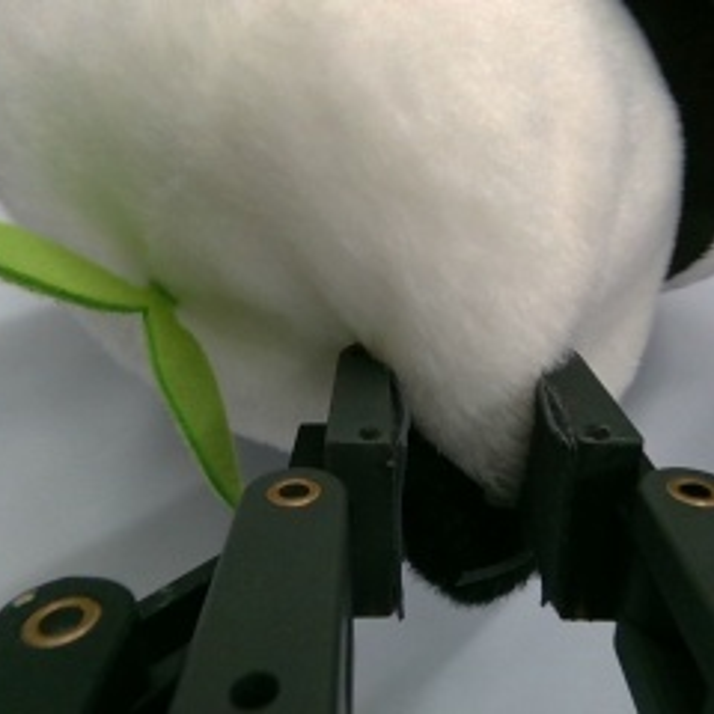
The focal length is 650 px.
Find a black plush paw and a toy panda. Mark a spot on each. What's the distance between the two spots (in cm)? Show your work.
Black plush paw: at (471, 557), depth ≈ 9.5 cm
Toy panda: at (417, 179), depth ≈ 8.1 cm
Gap across the image ≈ 5.2 cm
Depth gap = 9.5 − 8.1 = 1.4 cm
Total distance = √(gap across the image² + depth gap²) = √(5.2² + 1.4²) = 5.4 cm
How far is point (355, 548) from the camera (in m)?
0.08
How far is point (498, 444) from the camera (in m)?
0.09
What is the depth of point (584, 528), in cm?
7.8
